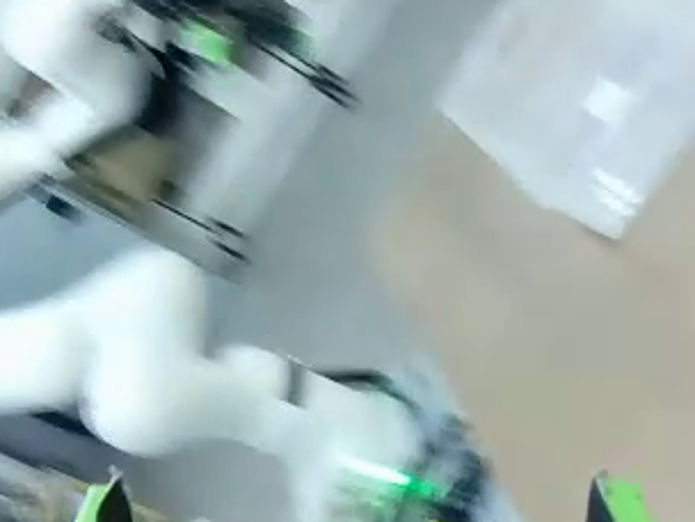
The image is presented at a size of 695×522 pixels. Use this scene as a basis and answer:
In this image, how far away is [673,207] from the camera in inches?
23.29

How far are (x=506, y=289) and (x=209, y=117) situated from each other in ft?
11.318

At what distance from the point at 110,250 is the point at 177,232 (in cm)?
37.9

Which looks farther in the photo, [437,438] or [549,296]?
[437,438]

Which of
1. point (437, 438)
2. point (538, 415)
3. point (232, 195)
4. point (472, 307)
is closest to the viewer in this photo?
point (538, 415)

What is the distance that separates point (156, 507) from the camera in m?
3.665

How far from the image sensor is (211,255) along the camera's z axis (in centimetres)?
410.1

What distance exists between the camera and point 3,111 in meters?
3.783

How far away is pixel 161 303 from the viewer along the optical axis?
86.6 cm

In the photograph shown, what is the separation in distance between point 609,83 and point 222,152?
3.482m

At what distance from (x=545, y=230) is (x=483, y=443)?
0.642ft

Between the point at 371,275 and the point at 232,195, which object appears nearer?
the point at 371,275

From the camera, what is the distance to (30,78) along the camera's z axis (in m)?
3.757

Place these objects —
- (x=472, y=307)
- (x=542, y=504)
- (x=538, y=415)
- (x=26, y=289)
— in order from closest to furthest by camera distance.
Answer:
(x=542, y=504) → (x=538, y=415) → (x=472, y=307) → (x=26, y=289)

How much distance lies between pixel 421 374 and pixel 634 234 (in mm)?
465

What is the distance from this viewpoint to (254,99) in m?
4.022

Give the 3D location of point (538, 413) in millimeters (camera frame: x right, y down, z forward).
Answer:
(146, 117, 620)

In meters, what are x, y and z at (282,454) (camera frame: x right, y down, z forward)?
(-0.074, 0.219, 0.927)

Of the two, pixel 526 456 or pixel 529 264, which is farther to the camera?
pixel 529 264

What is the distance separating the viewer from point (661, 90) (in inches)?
23.03

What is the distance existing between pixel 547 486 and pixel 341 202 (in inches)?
111.69

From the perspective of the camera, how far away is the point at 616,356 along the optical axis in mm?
577

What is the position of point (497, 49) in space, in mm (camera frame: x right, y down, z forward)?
(152, -215, 821)
